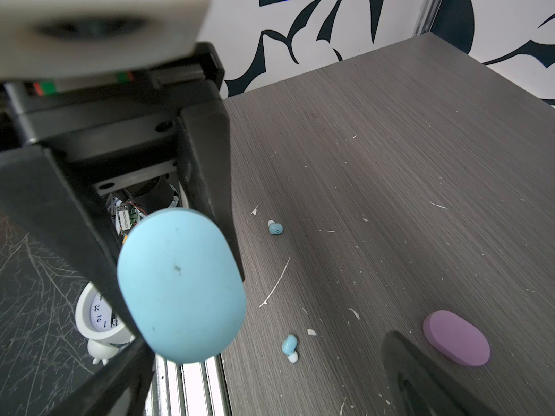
How far must I push the gripper forward so the fingertips line up with the pale blue charging case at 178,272?
Answer:
0.9 cm
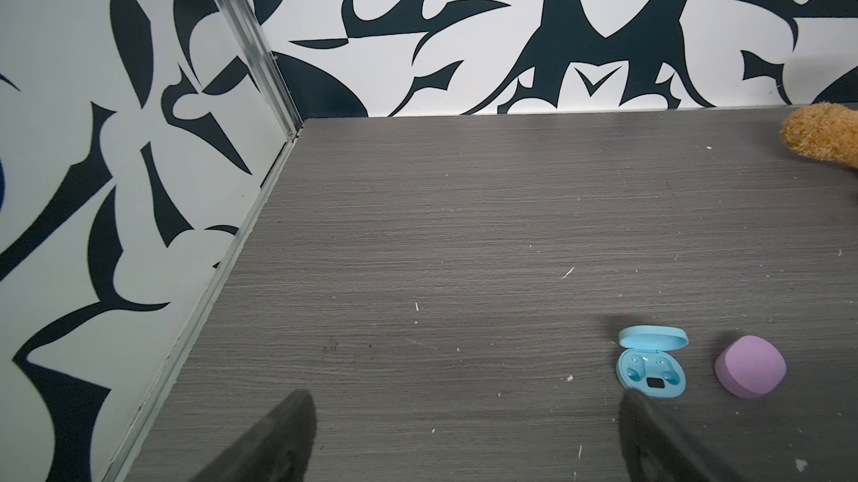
How far must I push the gripper forward so the fingertips line up with the pale purple oval case at 750,366?
Answer:
14.5 cm
